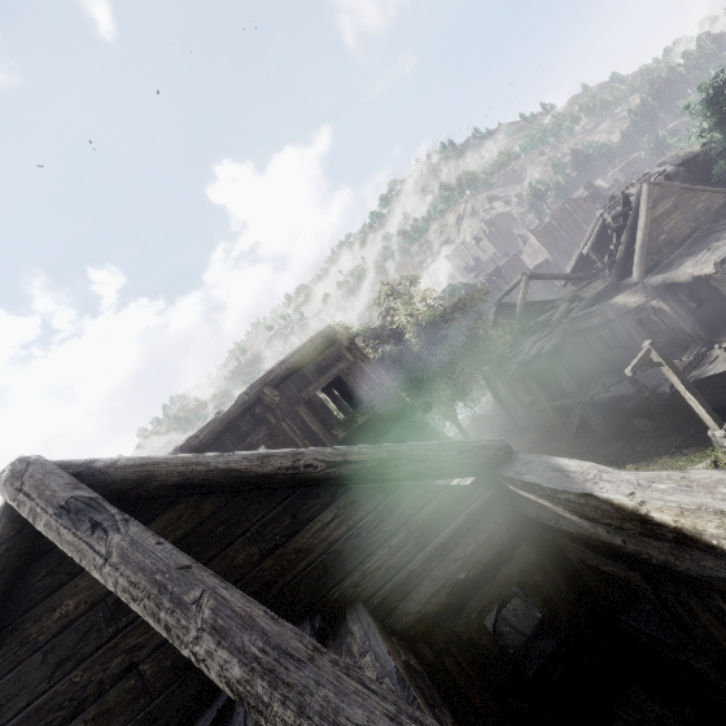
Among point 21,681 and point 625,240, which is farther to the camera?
point 625,240

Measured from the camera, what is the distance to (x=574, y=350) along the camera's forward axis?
21.6 m

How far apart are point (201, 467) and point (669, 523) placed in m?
4.14

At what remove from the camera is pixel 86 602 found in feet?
13.6

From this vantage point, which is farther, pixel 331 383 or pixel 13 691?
pixel 331 383

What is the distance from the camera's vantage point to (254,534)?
4.55 m

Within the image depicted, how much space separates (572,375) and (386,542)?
21.0 metres

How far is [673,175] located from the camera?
2669 centimetres

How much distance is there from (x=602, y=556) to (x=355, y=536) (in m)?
2.55

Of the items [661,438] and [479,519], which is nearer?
[479,519]

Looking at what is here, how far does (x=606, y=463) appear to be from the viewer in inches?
722

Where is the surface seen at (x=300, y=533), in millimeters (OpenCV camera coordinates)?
(-698, 1872, 4631)

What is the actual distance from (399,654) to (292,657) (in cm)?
225

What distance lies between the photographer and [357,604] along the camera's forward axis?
14.7ft

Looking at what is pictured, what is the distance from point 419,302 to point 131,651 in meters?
18.7

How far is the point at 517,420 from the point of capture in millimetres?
29420

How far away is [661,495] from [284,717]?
2.78 metres

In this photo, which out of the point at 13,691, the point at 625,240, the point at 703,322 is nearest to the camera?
the point at 13,691

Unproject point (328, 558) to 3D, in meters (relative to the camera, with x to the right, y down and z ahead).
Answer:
(-0.38, 2.14, 4.64)

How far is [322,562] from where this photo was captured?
4.62 metres

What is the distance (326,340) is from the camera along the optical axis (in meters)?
9.99

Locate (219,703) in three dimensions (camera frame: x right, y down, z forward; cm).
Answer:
(-133, 314, 394)

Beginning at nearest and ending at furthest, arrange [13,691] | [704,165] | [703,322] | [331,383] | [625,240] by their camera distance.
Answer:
1. [13,691]
2. [331,383]
3. [703,322]
4. [625,240]
5. [704,165]
